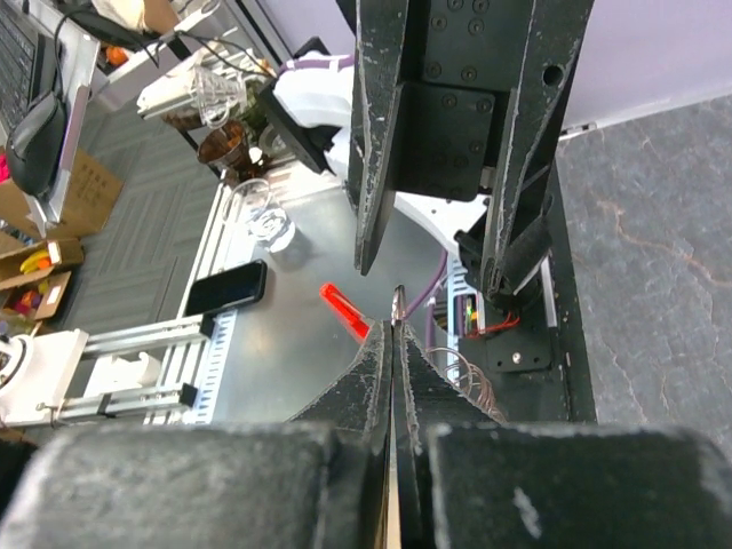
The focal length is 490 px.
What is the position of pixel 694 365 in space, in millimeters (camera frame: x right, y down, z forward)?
(323, 89, 459)

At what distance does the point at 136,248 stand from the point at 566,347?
2.412 m

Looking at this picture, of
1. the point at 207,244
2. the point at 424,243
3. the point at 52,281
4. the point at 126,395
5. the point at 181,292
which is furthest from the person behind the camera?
the point at 52,281

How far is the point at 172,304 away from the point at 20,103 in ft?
5.591

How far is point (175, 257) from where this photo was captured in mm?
2337

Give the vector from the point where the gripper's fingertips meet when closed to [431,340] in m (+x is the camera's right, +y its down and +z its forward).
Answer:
(0.074, 0.063, 0.452)

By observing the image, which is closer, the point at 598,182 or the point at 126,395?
the point at 598,182

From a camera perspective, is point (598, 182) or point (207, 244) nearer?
point (598, 182)

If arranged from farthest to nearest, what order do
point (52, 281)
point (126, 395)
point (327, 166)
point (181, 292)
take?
point (52, 281)
point (181, 292)
point (126, 395)
point (327, 166)

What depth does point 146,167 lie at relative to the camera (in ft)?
9.600

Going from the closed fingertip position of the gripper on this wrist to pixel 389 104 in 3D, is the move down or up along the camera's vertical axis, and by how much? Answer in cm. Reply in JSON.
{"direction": "up", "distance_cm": 7.9}

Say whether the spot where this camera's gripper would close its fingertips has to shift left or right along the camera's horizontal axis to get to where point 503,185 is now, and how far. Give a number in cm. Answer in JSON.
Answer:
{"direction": "right", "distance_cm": 3.9}

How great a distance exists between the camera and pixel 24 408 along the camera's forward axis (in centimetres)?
79.1

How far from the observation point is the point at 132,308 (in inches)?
89.52

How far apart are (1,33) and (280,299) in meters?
0.491

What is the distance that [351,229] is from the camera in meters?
0.763

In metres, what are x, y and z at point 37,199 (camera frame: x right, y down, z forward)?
(-0.328, -0.075, 0.513)

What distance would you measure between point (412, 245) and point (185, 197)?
2.151 m

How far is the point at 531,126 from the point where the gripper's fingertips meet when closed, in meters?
0.089

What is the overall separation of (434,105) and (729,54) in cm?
63.5

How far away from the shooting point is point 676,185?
56.4cm

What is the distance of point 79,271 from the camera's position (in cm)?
264.2

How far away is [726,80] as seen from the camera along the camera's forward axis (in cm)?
61.0

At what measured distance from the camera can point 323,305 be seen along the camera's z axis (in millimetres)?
706

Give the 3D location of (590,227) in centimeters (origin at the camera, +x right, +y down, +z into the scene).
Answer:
(27.7, -5.8, 58.7)

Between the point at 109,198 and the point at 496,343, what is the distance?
2.833 m

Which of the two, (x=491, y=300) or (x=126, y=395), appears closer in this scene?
(x=491, y=300)
